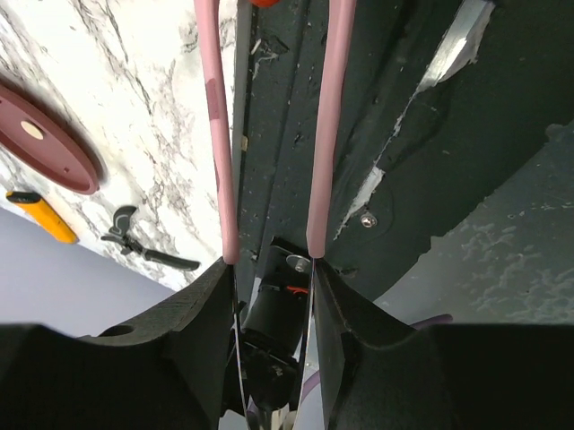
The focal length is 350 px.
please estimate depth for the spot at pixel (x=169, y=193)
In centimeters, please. 34.2
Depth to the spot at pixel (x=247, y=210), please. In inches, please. 13.4
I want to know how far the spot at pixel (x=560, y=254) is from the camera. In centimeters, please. 20.4
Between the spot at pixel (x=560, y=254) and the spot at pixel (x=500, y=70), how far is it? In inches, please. 5.0
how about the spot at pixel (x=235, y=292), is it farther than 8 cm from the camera Yep
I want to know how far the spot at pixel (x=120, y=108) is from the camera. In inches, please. 10.5
